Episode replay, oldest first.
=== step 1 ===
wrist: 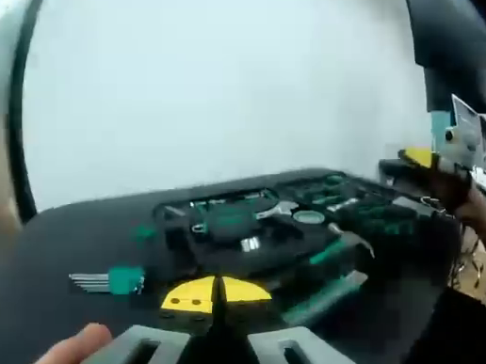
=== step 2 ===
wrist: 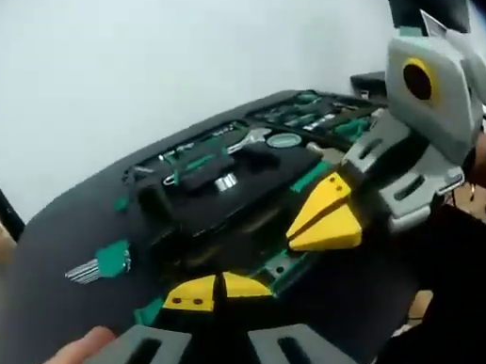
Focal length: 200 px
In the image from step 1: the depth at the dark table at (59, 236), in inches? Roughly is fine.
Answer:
about 11 in
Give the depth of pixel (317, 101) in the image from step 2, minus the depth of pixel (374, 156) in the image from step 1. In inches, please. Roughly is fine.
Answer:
-26 in
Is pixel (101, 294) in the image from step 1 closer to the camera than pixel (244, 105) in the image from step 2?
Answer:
yes
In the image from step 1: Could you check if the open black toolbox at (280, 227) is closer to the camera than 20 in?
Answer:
yes
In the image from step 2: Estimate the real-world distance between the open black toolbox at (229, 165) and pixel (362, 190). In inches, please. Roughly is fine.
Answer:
about 7 in
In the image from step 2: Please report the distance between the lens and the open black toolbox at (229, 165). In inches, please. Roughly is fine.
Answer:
about 11 in
